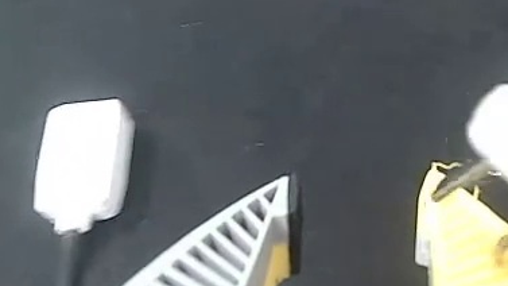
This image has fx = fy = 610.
<question>Which side of the photo is the socket on, right or left?</question>
<answer>left</answer>
<question>To slide the socket away from the centre of the photo, which side of it should I push, right or left?</question>
<answer>right</answer>
